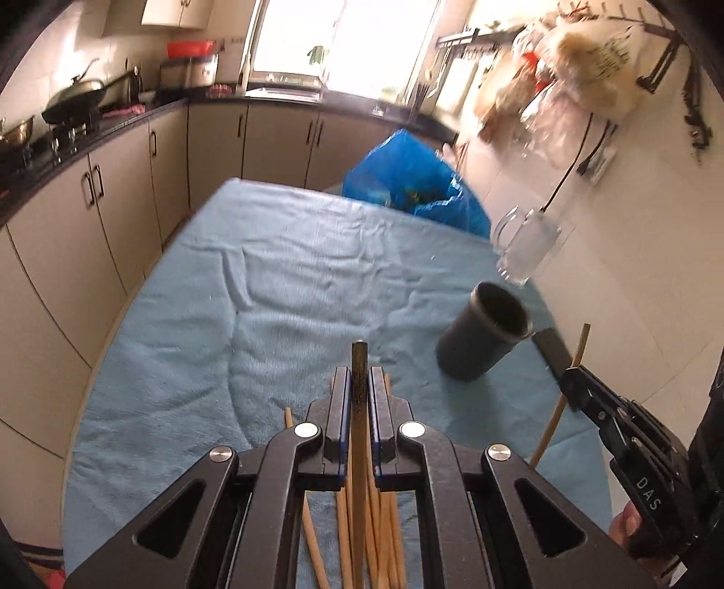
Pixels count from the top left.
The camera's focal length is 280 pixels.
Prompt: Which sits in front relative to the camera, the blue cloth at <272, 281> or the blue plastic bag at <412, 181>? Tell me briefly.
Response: Should be the blue cloth.

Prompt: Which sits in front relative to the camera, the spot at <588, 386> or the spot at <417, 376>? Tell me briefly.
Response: Should be the spot at <588, 386>.

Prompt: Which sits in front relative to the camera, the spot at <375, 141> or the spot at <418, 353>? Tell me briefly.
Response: Should be the spot at <418, 353>.

